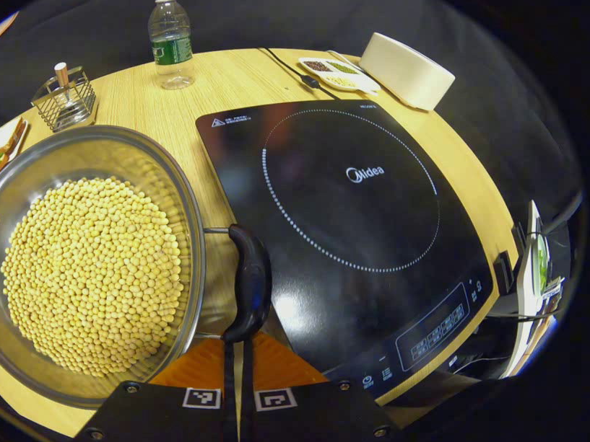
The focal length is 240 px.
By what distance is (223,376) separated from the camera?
75 millimetres

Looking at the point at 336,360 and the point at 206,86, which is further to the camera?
the point at 206,86

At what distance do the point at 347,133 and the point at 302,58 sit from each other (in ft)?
1.06

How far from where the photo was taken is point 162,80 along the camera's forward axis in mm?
256

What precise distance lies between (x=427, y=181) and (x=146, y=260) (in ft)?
0.96

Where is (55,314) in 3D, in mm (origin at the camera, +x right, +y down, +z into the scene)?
(-200, 98, 101)

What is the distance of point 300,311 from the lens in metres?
0.14

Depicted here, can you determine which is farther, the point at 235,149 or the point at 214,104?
the point at 214,104

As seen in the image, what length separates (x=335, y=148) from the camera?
20.9 cm

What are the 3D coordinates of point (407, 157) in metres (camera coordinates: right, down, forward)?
(0.133, -0.079, 0.234)

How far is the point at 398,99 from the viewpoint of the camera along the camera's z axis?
410mm

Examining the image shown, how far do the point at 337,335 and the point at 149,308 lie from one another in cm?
14.2

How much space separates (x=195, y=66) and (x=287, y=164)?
360 mm

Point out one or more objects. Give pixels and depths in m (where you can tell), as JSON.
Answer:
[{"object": "wooden table", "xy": [220, 82], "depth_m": 0.302}, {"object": "black induction cooktop", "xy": [350, 212], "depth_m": 0.180}, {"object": "wire basket", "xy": [65, 100]}, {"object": "plate", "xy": [22, 140]}, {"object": "spice dish", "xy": [337, 73], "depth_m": 0.368}, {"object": "white toaster", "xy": [408, 71]}]

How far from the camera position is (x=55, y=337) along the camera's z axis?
0.299 feet

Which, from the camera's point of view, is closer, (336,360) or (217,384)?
(217,384)

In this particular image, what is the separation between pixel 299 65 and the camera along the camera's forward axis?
382 mm

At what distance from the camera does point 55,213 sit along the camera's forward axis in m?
0.13
